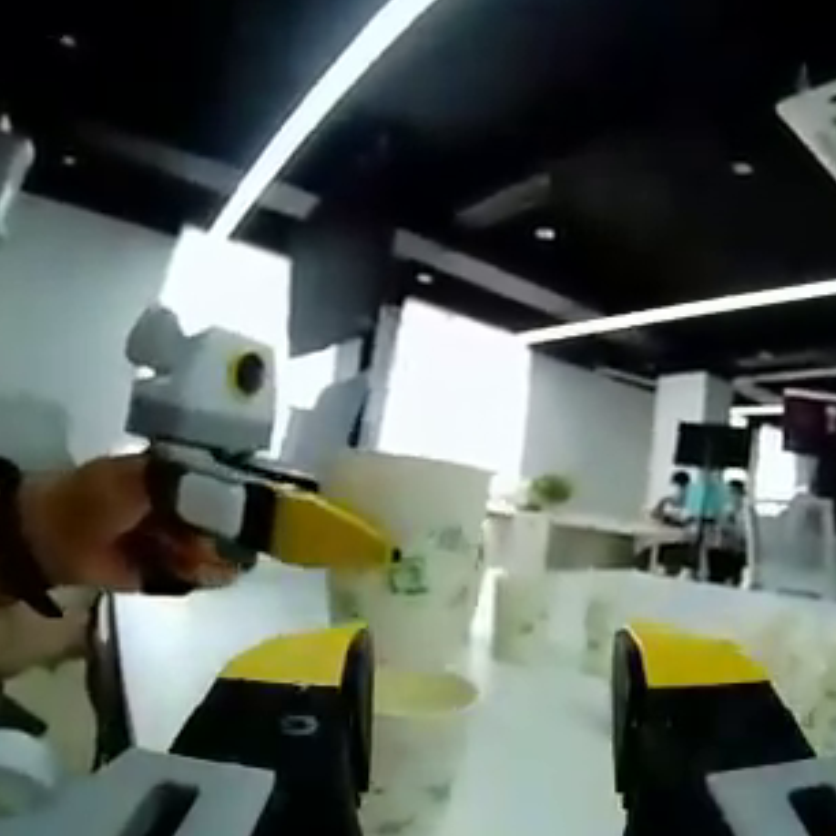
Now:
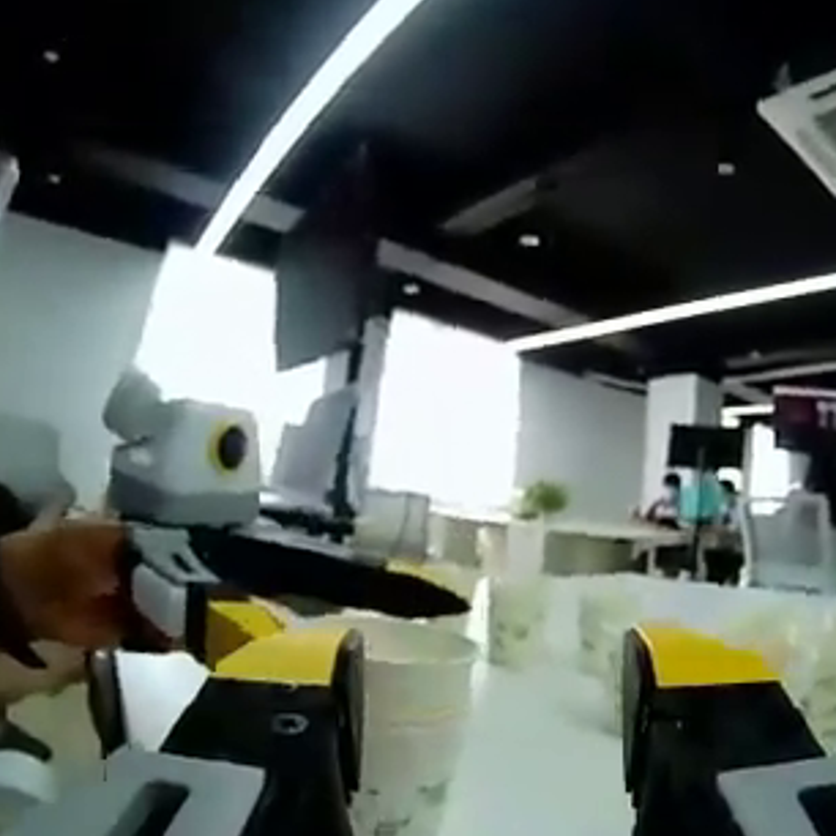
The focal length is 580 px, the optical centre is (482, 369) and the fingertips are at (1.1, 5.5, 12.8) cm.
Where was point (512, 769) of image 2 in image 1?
[517, 768]
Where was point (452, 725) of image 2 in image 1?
[458, 724]
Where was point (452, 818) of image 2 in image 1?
[457, 816]
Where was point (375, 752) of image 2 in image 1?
[383, 752]
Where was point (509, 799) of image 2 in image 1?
[515, 799]
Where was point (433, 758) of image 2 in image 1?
[439, 757]
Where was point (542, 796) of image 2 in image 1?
[547, 797]
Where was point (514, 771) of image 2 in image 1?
[520, 771]
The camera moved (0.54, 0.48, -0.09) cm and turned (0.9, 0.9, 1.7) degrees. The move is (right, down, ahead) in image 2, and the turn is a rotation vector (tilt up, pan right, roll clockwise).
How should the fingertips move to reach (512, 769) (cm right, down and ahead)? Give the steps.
In image 1: (517, 768)
Lens distortion: large, but it has little effect on this depth
Without the rotation = (517, 768) rotated by (-0.9, -0.9, -1.7) degrees = (520, 780)
Disparity in y = 780 - 769 = 11 px
Pixels from centre = 780 - 369 = 411 px
Depth = (focal length * move down - pixels from centre * move ahead) / disparity = (580 * 0.48 - 411 * (-0.09)) / 11 = (278.4 - (-36.99)) / 11 = 315.39 / 11 = 28.7 cm
Right of the camera ~ 1.8 cm
Down from the camera ~ 24.0 cm
Offset = (right, down, depth) - fingertips = (1.8, 24.0, 28.7) - (1.1, 5.5, 12.8) = (0.7, 18.5, 15.9) cm
If I closed now, would that point be between the fingertips? no
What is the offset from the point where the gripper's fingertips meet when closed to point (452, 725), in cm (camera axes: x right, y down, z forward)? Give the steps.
In image 1: (458, 724)
Lens distortion: too large to triangulate
Depth ~ 18.8 cm
Right of the camera ~ -1.1 cm
Down from the camera ~ 13.4 cm
Offset = (right, down, depth) - fingertips = (-1.1, 13.4, 18.8) - (1.1, 5.5, 12.8) = (-2.2, 7.9, 6.0) cm
If I closed now, would that point be between the fingertips? no
